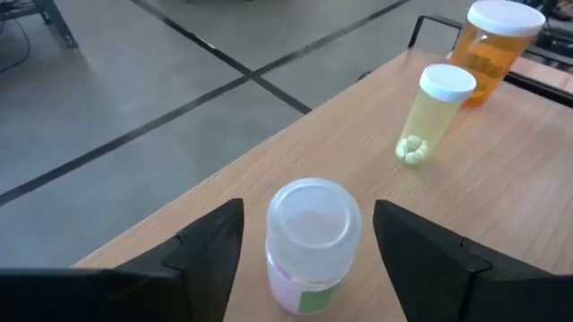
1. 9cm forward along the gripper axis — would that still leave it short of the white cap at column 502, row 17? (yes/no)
yes
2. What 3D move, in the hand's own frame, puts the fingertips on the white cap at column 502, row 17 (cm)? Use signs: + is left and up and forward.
(-12.9, 8.1, 11.1)
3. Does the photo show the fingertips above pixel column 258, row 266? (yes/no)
yes
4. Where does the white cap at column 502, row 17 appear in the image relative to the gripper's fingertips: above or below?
above
